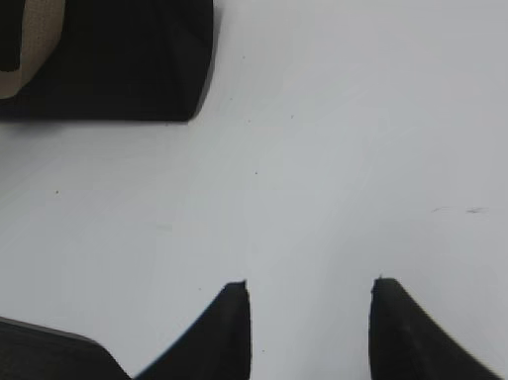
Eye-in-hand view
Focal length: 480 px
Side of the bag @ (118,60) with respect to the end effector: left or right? left
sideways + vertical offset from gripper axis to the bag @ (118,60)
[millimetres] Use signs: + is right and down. (-140, -30)
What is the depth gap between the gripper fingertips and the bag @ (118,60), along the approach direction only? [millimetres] 288
